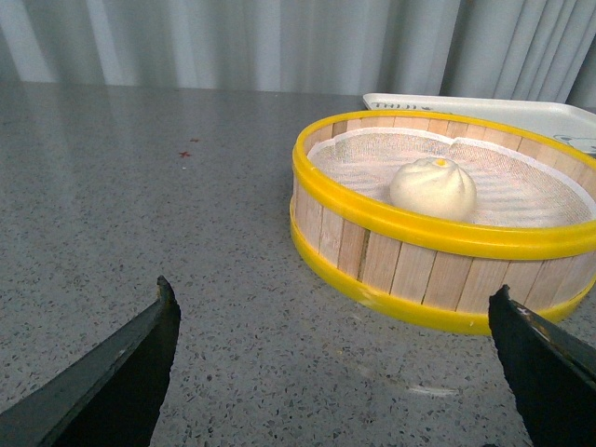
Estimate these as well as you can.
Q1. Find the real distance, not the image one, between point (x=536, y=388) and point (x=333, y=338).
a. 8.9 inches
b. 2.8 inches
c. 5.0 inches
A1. c.

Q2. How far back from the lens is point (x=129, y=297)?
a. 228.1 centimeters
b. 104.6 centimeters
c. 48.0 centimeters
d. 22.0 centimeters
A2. d.

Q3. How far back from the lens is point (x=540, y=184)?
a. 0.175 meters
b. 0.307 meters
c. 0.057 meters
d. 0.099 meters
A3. b.

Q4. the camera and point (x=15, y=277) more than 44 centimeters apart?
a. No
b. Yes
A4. a.

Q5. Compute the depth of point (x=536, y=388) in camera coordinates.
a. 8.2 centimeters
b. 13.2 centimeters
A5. a.

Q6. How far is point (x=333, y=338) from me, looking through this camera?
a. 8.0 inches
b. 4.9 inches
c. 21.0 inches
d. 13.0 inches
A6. a.

